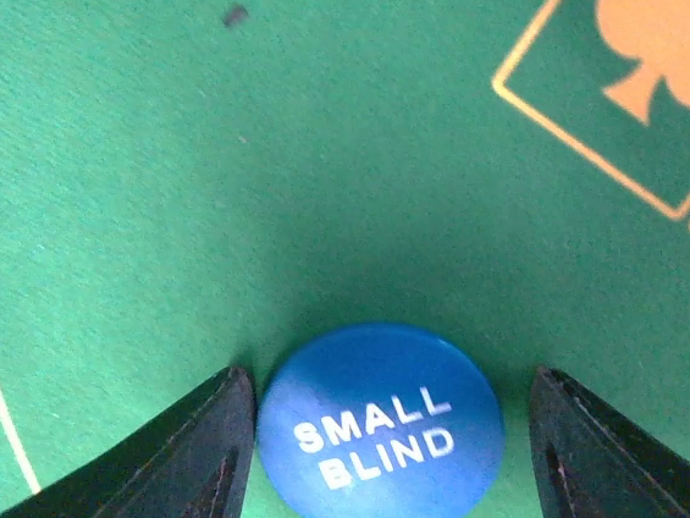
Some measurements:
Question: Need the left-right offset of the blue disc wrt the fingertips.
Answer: 0.2 cm to the left

